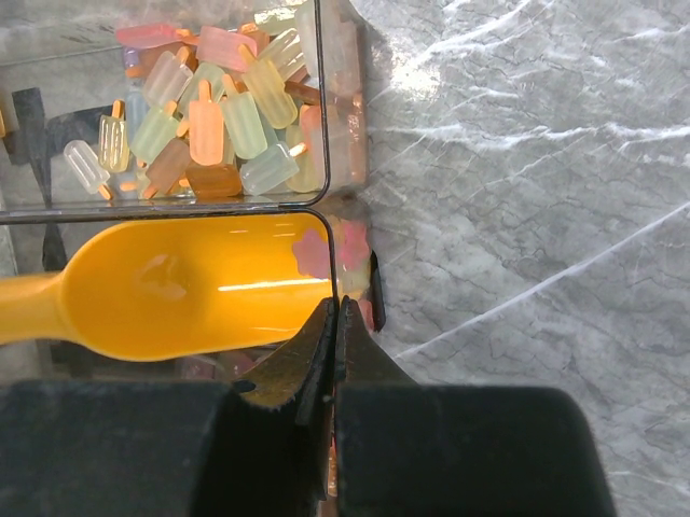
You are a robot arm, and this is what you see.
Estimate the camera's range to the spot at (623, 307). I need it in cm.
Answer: approximately 17.2 centimeters
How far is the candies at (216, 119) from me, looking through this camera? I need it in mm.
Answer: approximately 179 millimeters
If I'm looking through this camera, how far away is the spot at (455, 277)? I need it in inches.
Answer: approximately 7.4 inches
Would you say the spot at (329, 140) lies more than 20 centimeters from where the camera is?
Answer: nope
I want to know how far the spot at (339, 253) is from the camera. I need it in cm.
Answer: approximately 16.6 centimeters
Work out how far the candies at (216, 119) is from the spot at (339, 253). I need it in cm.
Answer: approximately 7.9 centimeters
